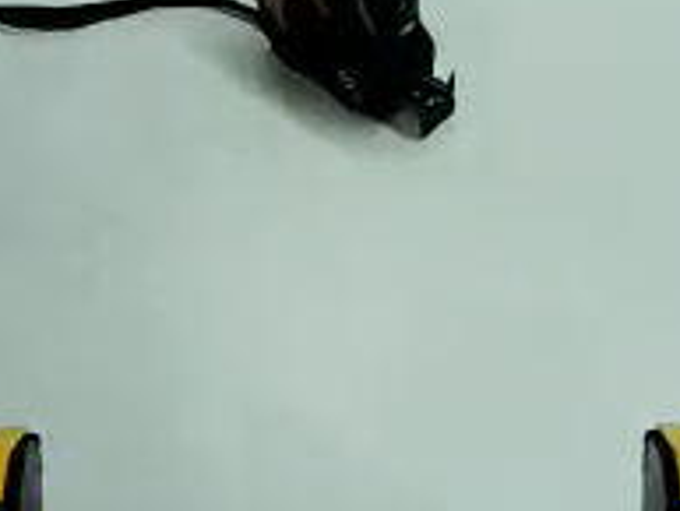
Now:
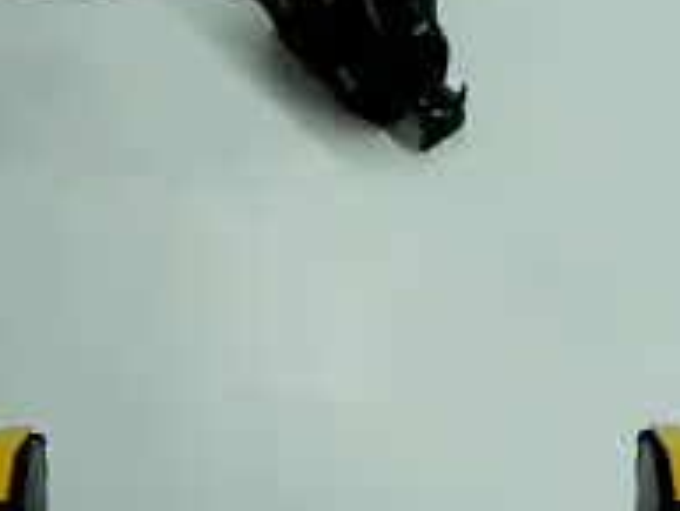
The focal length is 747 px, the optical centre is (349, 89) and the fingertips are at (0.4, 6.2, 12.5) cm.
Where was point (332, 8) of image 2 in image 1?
[329, 18]
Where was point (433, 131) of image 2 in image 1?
[429, 119]
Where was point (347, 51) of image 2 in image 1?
[344, 55]
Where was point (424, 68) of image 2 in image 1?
[414, 63]
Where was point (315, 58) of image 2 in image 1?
[312, 67]
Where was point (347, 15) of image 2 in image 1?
[342, 23]
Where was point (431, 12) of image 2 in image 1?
[415, 12]
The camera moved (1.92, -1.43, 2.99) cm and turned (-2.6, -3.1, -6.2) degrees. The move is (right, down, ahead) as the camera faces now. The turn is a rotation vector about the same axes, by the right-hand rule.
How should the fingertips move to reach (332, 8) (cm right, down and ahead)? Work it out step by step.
Same point in image 1: (329, 18)
Lens distortion: small
With the camera's turn undone = (329, 18) rotated by (2.6, 3.1, 6.2) degrees = (379, -16)
Disparity in x = 379 - 332 = 47 px
Pixels from centre = 379 - 349 = 30 px
Depth = (focal length × move right - pixels from centre × move ahead) / disparity = (747 × 1.92 - 30 × 2.99) / 47 = (1434.24 - 89.7) / 47 = 1344.54 / 47 = 28.6 cm
Right of the camera = (x - centre x) × depth / focal length = (332 - 349) × 28.6 / 747 = -0.7 cm
Down from the camera = (y - centre y) × depth / focal length = (8 - 89) × 28.6 / 747 = -3.1 cm
Offset = (right, down, depth) - fingertips = (-0.7, -3.1, 28.6) - (0.4, 6.2, 12.5) = (-1.1, -9.3, 16.1) cm
Between the fingers? no
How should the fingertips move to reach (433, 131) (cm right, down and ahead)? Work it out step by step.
Same point in image 1: (429, 119)
Lens distortion: small
With the camera's turn undone = (429, 119) rotated by (2.6, 3.1, 6.2) degrees = (468, 96)
Disparity in x = 468 - 433 = 35 px
Pixels from centre = 468 - 349 = 119 px
Depth = (focal length × move right - pixels from centre × move ahead) / disparity = (747 × 1.92 - 119 × 2.99) / 35 = (1434.24 - 355.81) / 35 = 1078.43 / 35 = 30.8 cm
Right of the camera = (x - centre x) × depth / focal length = (433 - 349) × 30.8 / 747 = 3.5 cm
Down from the camera = (y - centre y) × depth / focal length = (131 - 89) × 30.8 / 747 = 1.7 cm
Offset = (right, down, depth) - fingertips = (3.5, 1.7, 30.8) - (0.4, 6.2, 12.5) = (3.1, -4.5, 18.3) cm
Between the fingers? no
